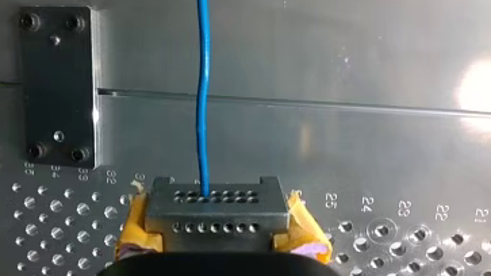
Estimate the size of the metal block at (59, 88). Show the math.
Actual span ~ 9.7 cm
Edge pixels: (56, 7), (63, 164)
Apparent span = sqrt((63 - 56)**2 + (164 - 7)**2) = 157 px
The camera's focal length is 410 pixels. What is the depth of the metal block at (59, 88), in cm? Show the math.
Distance = focal length * actual span / apparent span = 410 * 9.7 / 157 = 25.3 cm
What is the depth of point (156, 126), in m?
0.254
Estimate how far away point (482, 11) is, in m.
0.204
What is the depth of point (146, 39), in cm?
24.3
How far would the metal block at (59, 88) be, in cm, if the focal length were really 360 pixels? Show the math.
Distance = focal length * actual span / apparent span = 360 * 9.7 / 157 = 22.2 cm
